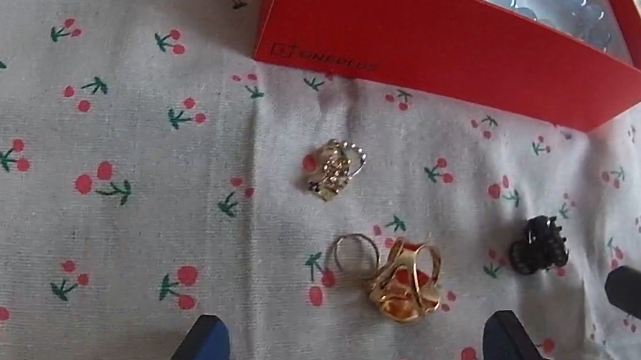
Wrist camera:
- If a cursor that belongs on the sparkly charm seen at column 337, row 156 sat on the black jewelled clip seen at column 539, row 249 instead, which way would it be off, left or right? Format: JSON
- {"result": "right"}
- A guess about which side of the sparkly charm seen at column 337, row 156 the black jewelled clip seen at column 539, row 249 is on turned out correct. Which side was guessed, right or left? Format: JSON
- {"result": "right"}
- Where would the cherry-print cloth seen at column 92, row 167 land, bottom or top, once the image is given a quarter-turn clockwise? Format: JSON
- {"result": "top"}
